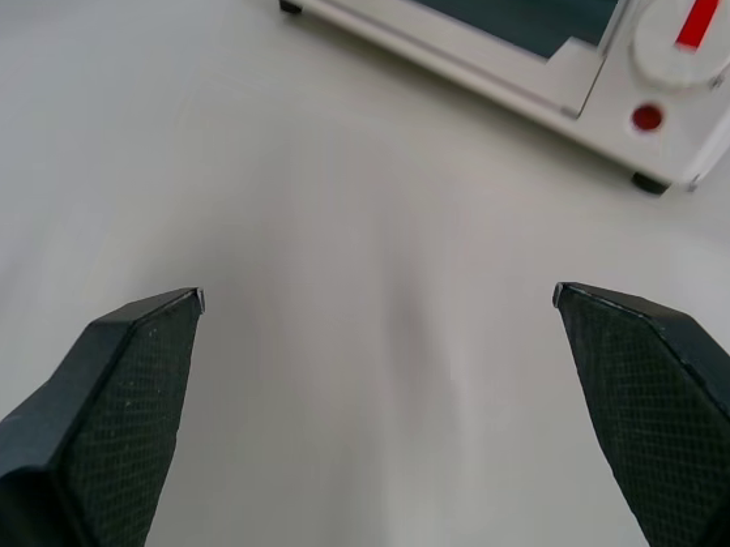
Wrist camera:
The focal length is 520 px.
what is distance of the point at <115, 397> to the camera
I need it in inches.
Close to 2.6 in.

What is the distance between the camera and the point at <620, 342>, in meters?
About 0.081 m from the camera.

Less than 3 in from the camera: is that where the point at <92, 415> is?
yep

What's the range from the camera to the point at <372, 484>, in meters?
Somewhere near 0.163 m.

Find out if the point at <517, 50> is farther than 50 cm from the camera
nope

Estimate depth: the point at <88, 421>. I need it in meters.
Around 0.059 m.

